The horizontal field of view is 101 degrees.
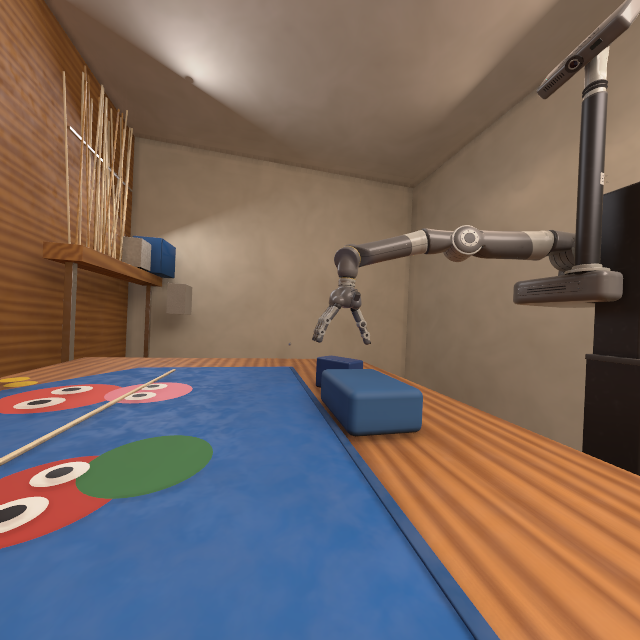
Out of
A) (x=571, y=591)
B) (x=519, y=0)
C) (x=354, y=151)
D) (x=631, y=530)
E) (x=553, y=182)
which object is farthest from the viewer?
(x=354, y=151)

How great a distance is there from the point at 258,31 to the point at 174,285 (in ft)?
5.432

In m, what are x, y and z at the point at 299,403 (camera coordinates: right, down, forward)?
(-0.058, 0.234, 0.736)

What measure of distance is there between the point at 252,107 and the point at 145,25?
69.4 cm

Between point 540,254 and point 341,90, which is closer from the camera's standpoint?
point 540,254

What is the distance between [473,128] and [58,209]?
2904mm

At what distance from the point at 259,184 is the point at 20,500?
109.88 inches

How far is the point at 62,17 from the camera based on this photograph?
141.1 centimetres

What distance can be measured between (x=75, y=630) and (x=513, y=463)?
606mm

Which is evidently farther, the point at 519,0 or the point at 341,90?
the point at 341,90

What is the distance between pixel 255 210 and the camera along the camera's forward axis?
2.607m

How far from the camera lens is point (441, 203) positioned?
2.545 m

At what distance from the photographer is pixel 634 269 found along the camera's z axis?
2.264 ft

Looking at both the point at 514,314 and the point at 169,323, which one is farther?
the point at 169,323

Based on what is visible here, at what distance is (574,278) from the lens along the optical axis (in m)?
0.743

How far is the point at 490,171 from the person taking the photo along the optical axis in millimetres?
2017

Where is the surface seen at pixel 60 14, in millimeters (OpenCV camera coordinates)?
(-1383, -1628, 1397)

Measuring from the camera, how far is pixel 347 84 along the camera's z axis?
1737 mm

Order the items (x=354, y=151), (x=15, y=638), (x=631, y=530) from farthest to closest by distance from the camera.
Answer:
1. (x=354, y=151)
2. (x=631, y=530)
3. (x=15, y=638)

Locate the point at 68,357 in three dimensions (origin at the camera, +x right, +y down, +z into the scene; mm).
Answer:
(-1272, 190, 1326)

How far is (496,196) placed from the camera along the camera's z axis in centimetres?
195.6

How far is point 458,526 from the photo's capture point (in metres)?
0.323

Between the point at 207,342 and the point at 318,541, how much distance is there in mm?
2481
